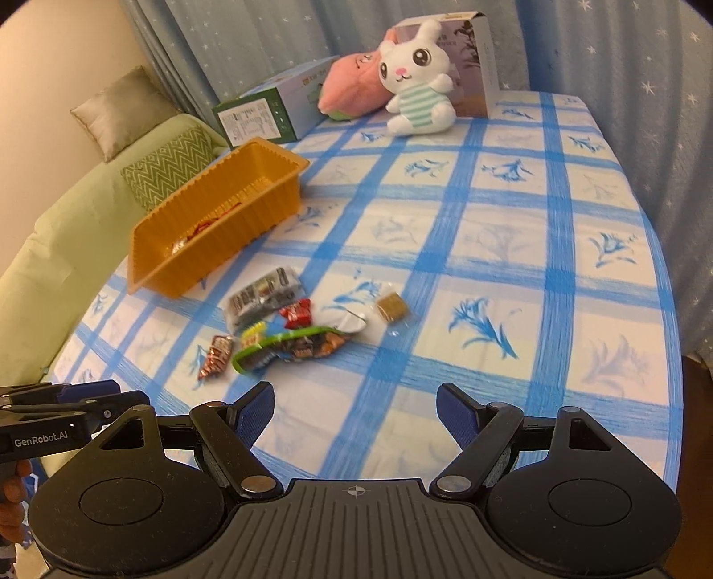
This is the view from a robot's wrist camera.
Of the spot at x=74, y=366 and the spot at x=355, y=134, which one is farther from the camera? The spot at x=355, y=134.
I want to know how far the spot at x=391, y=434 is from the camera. 8.6 in.
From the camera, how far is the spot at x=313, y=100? 23.9 in.
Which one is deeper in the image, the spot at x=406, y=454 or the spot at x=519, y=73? The spot at x=519, y=73.
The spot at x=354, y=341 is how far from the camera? 10.9 in.
